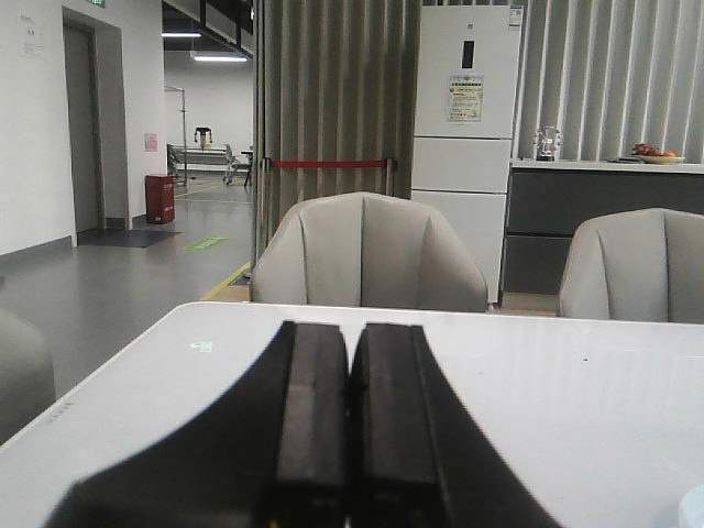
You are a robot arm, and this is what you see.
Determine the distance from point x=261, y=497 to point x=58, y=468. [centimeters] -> Roughly 49.7 centimeters.
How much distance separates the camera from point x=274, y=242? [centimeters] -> Looks like 113.7 centimeters.
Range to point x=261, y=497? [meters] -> That's 0.064 meters.
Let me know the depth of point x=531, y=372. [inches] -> About 27.0 inches from the camera.
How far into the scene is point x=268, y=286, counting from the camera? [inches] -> Its depth is about 42.0 inches.
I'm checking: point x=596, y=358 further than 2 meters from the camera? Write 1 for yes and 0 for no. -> 0
